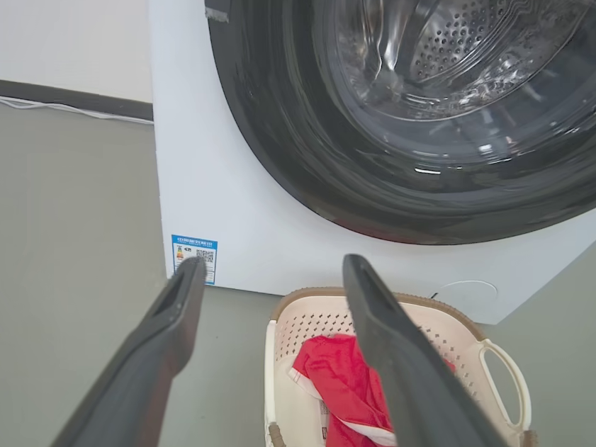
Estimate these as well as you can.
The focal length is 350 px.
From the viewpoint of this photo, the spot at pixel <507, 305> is 61.3 cm away.
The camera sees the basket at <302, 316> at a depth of 47.7 cm.
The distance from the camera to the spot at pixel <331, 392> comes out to 46.5 cm.
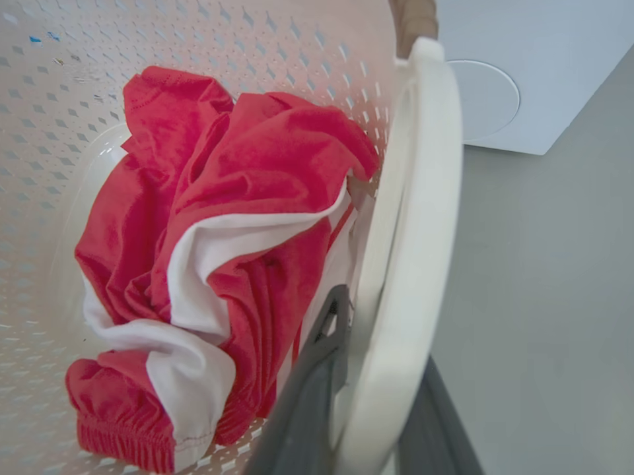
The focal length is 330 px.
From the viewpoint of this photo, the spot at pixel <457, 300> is 33.4 cm away.
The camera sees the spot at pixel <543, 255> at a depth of 32.5 cm.
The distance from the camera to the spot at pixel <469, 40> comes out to 23.3 cm.
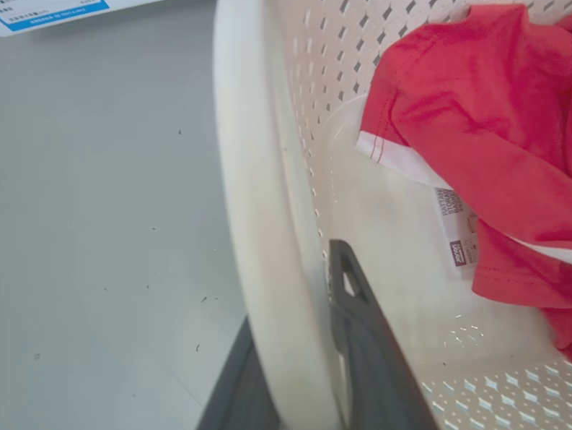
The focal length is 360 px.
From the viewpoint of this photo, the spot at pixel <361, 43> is 16.8 cm away.
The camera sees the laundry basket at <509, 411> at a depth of 15.4 cm.
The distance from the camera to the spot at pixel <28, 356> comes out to 24.1 cm.
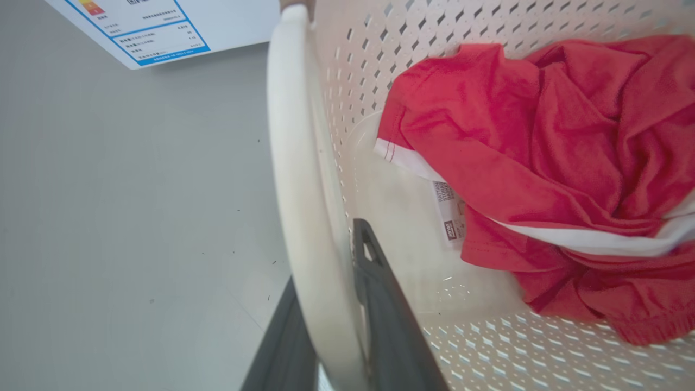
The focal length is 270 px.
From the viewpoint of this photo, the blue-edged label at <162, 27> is 22.5 cm away.
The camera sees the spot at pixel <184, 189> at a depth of 23.7 cm.
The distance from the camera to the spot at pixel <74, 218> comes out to 23.4 cm.
